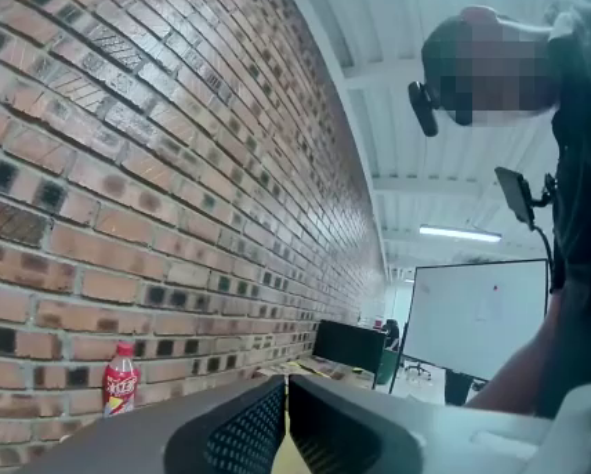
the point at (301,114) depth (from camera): 0.83 m
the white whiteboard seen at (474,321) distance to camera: 1.17 m
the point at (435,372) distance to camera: 3.32 m
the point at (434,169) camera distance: 2.15 m
